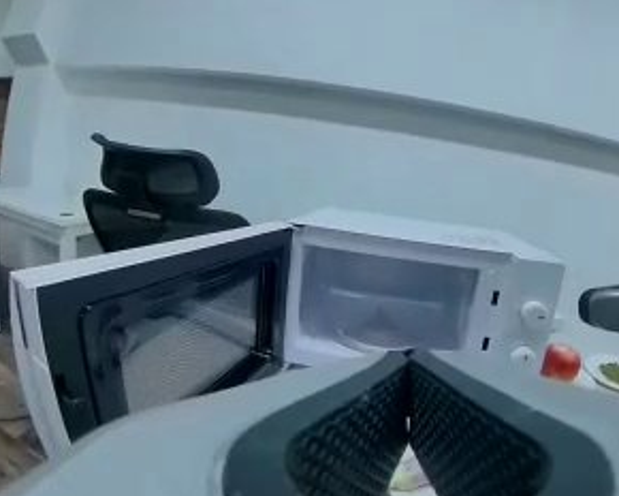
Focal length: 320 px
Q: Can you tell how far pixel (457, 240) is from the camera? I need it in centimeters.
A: 49.1 cm
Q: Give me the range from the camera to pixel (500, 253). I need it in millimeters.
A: 427 mm
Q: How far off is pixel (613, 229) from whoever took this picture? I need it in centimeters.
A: 127.1 cm
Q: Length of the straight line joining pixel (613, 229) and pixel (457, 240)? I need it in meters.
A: 1.617 m
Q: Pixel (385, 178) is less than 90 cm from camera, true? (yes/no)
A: No
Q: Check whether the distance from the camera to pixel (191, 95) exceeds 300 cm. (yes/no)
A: No
